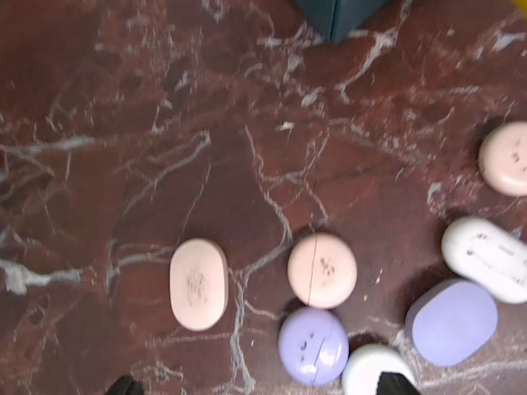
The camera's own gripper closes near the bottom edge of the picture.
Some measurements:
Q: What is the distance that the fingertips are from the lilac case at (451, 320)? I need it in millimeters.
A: 200
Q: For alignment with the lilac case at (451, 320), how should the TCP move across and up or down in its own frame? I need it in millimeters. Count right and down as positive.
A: 128, 100
